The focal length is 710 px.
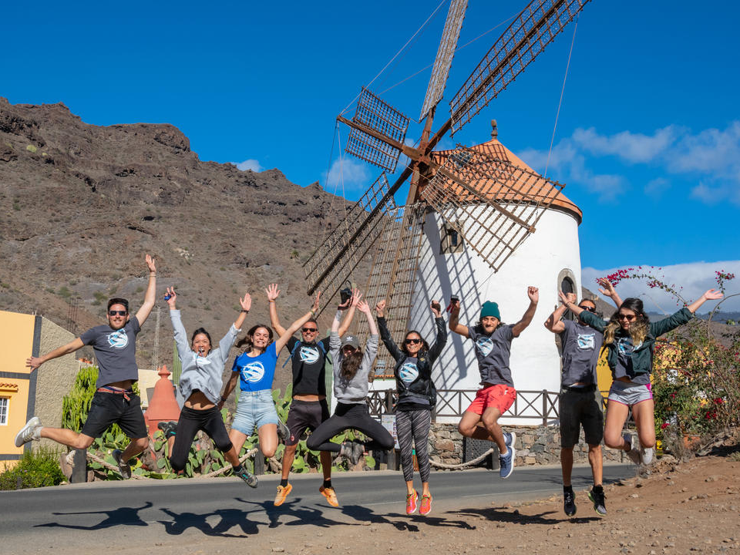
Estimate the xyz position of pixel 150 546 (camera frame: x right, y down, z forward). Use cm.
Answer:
(-220, 270, 713)

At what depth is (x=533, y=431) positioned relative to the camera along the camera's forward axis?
2400 cm

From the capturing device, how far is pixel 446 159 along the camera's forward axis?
2594 cm

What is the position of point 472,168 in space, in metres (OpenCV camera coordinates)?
(3.64, -3.86, 25.10)

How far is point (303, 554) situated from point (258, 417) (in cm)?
198

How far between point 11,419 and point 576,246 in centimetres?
1942

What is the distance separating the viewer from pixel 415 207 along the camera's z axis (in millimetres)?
26193

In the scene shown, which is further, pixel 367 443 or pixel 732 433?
pixel 367 443

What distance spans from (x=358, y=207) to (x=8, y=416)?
581 inches

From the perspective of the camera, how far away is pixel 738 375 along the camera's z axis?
11446mm

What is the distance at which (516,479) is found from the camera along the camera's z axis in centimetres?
1702

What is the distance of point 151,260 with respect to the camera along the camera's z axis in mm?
8005

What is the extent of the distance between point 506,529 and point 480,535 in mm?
400

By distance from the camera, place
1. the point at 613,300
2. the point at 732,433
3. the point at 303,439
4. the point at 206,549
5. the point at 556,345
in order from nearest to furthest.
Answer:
the point at 206,549 < the point at 613,300 < the point at 732,433 < the point at 303,439 < the point at 556,345

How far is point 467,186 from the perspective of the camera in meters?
24.1

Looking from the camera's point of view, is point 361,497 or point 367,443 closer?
point 361,497

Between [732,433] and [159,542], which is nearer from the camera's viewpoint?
[159,542]

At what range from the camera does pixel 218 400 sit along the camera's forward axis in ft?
26.2

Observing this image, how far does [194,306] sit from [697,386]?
57333 mm

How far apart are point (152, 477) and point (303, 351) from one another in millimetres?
10662

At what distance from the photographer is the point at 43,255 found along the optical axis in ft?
218

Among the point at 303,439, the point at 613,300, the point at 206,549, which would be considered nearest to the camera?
the point at 206,549

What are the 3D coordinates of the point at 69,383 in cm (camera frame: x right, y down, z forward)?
(-900, 318, 2133)
